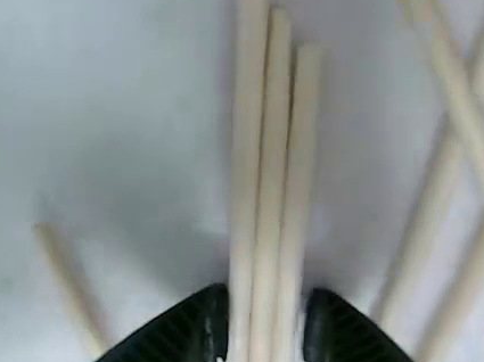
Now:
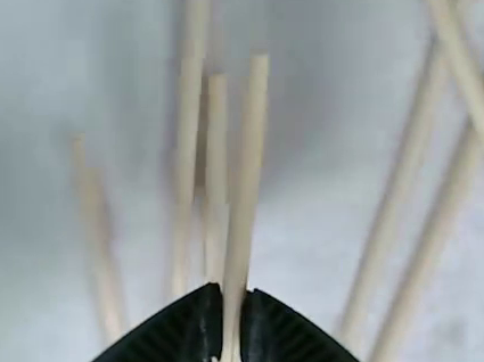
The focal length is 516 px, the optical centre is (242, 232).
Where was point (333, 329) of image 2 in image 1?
out of view
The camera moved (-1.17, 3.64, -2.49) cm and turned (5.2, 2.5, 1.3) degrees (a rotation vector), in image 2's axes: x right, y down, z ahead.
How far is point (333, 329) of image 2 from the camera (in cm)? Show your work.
Same point in image 1: out of view, so can't triangulate
Depth ≈ 16.7 cm
